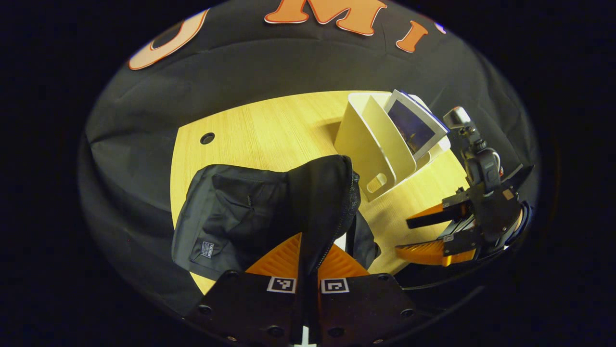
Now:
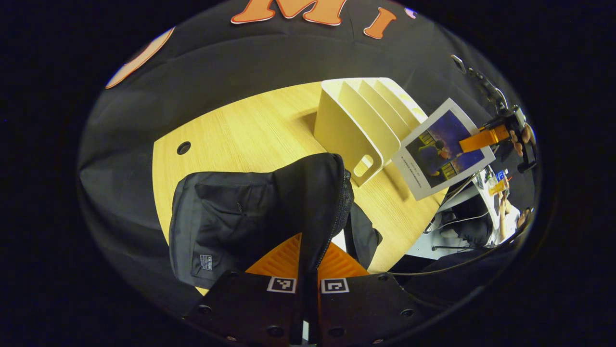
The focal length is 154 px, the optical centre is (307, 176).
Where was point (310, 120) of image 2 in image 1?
[333, 129]
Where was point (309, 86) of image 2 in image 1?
[337, 95]
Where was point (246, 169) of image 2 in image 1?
[264, 167]
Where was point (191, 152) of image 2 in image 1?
[214, 143]
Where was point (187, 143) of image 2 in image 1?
[211, 135]
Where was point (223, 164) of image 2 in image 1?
[242, 160]
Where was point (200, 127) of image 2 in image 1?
[226, 121]
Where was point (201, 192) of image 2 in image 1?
[217, 183]
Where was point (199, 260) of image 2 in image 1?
[201, 246]
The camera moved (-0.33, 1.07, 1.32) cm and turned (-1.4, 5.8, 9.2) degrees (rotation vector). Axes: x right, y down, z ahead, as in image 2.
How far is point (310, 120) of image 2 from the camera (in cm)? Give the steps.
Same point in image 1: (333, 129)
Lens distortion: too large to triangulate
Depth by eye ≈ 48.2 cm
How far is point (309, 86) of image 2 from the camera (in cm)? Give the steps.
Same point in image 1: (337, 95)
Lens distortion: too large to triangulate
Depth by eye ≈ 59.0 cm
